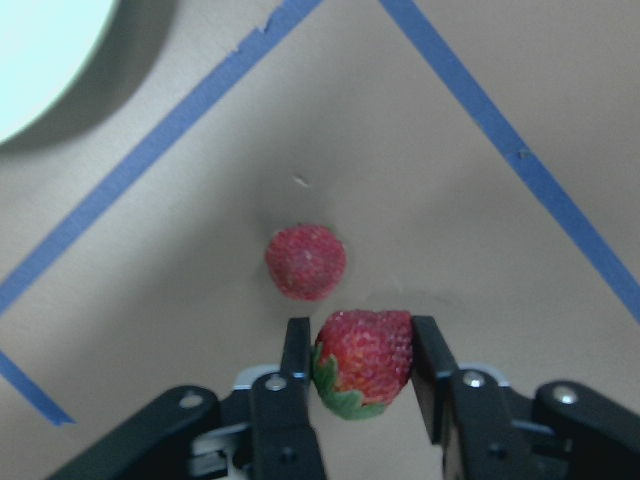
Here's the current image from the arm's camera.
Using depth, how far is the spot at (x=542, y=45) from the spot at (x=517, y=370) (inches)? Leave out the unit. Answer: 5.3
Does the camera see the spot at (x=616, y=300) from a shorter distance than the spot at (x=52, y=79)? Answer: no
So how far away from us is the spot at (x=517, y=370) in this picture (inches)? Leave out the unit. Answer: 8.1
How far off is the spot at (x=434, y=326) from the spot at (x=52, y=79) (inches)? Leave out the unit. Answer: 6.3
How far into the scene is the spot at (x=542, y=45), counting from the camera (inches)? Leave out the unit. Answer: 7.0
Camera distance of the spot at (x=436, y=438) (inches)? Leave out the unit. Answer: 5.0
